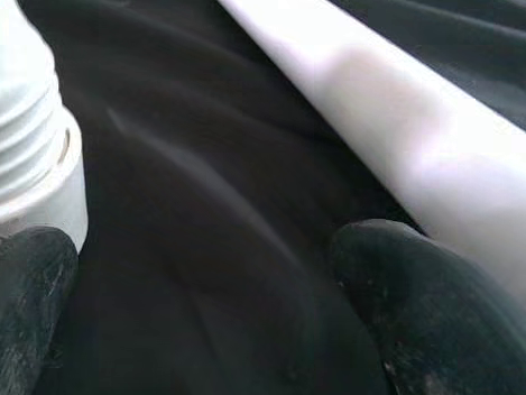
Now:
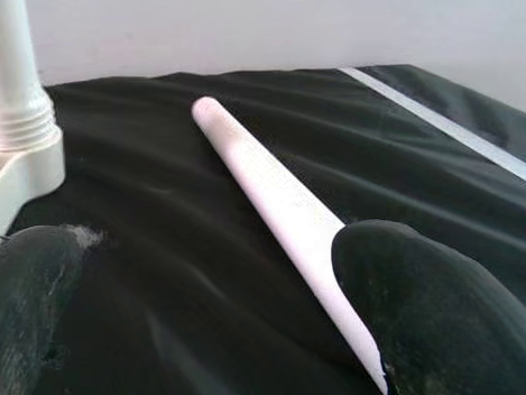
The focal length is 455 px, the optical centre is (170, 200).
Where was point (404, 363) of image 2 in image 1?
on the gripper
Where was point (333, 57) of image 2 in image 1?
out of view
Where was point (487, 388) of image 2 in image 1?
on the gripper
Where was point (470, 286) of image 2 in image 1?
on the gripper
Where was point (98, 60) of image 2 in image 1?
out of view
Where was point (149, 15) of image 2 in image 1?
out of view
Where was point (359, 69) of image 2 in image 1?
out of view
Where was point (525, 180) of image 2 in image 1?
out of view
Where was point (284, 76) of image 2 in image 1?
out of view
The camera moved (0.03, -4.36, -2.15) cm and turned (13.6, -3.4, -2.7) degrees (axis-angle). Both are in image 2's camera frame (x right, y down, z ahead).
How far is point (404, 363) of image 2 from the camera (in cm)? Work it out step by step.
Same point in image 1: it moves with the camera, so can't triangulate
Estimated depth ≈ 7.3 cm
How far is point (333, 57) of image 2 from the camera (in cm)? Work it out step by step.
Same point in image 1: out of view, so can't triangulate
Estimated depth ≈ 55.5 cm
